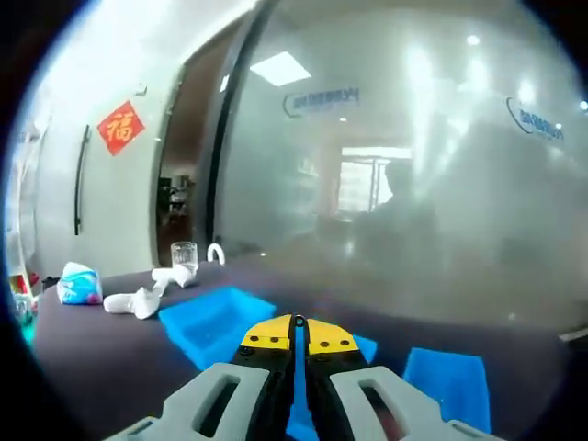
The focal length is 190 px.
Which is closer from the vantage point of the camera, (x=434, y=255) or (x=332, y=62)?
(x=434, y=255)

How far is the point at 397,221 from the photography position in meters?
0.39

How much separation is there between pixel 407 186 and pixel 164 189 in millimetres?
1548

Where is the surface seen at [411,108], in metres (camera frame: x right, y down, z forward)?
(0.244, -0.270, 0.337)

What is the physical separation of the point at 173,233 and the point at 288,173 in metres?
1.24

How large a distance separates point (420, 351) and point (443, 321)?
0.23 m

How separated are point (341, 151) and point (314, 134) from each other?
9.1 cm

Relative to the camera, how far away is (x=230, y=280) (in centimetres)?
49.1

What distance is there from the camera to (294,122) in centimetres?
49.6

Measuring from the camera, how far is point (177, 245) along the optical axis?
0.47 metres

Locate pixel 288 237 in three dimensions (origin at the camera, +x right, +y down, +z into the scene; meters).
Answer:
(-0.042, 0.029, 0.531)

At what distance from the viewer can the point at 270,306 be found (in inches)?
11.74

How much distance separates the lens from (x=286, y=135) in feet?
1.68

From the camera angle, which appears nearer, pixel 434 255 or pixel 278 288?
pixel 434 255

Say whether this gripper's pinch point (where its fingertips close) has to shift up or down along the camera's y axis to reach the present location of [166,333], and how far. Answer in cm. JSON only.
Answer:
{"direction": "down", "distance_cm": 12.2}

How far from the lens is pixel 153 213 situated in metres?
1.18

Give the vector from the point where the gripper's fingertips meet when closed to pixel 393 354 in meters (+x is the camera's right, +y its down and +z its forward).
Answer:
(0.137, 0.157, 0.122)

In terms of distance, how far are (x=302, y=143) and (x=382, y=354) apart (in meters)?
0.51

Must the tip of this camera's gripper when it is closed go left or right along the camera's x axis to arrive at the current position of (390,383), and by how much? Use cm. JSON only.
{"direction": "right", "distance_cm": 1.8}

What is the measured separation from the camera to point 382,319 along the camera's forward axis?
0.36 metres

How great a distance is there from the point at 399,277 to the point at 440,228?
0.14 meters

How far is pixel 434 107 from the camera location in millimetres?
308

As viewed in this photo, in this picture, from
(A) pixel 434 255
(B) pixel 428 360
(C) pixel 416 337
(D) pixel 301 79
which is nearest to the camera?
(B) pixel 428 360

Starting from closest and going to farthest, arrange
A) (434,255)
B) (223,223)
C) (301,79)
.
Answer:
1. (434,255)
2. (301,79)
3. (223,223)

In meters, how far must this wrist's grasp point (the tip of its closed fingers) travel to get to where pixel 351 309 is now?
0.33

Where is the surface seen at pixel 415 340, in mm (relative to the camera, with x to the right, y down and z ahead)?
(211, 216, 279)
